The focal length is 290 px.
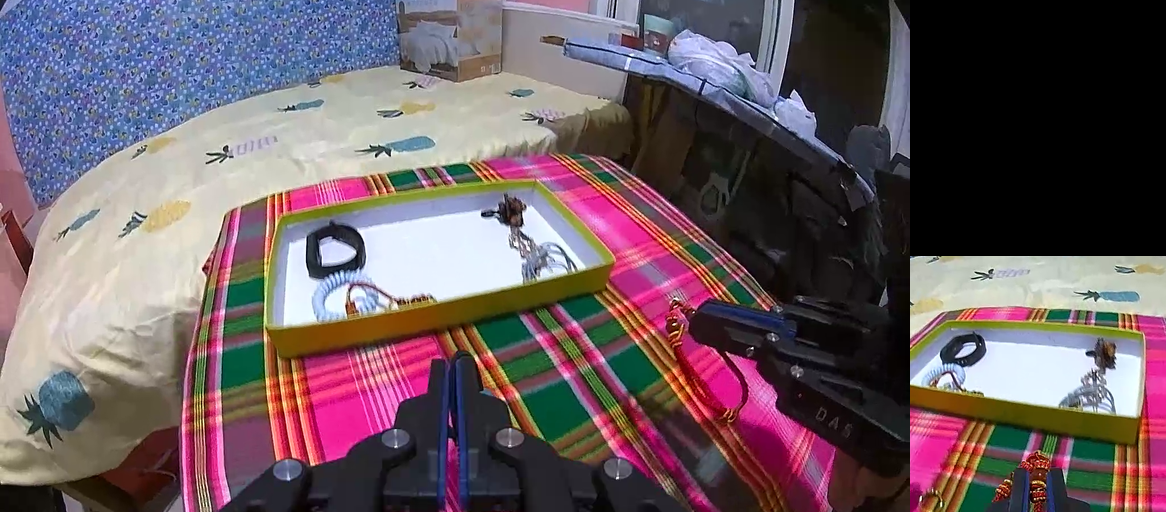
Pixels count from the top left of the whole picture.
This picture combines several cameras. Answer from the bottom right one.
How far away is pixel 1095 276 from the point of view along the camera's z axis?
2.861 feet

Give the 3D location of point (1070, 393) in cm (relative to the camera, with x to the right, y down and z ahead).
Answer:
(3.4, 0.9, 30.5)

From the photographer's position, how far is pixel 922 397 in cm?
29.5

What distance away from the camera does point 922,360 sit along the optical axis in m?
0.37

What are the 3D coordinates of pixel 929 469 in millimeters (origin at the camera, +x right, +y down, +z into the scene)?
(-96, 75, 239)

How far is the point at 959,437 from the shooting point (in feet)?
0.88

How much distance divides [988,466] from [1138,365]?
211mm

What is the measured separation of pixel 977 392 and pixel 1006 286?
60.3 centimetres

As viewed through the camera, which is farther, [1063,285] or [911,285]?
[911,285]

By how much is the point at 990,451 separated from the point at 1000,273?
0.86 metres

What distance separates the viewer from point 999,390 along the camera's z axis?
31.9 cm

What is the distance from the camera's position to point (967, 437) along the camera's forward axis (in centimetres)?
26.8

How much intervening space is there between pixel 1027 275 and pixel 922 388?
0.74m

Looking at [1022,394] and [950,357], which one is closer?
[1022,394]

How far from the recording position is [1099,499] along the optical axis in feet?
0.67

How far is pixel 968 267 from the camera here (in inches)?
42.83

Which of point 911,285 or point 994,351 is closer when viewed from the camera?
point 994,351
